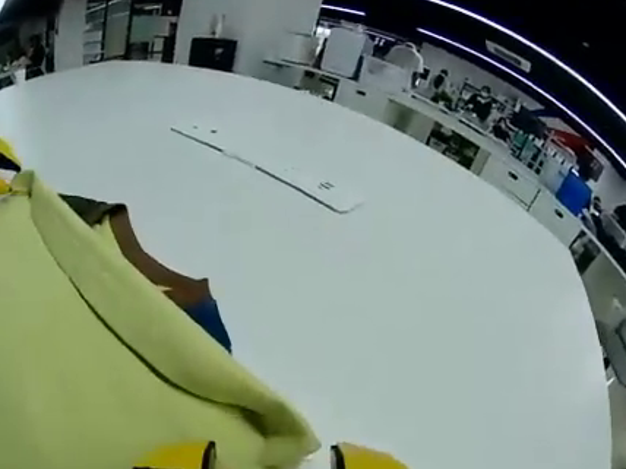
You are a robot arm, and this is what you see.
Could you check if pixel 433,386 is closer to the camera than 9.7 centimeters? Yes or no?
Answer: No.
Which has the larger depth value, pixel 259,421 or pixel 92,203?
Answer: Pixel 92,203 is further away.
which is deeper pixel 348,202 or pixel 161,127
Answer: Pixel 161,127 is farther.
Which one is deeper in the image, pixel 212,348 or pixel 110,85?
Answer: That would be pixel 110,85.
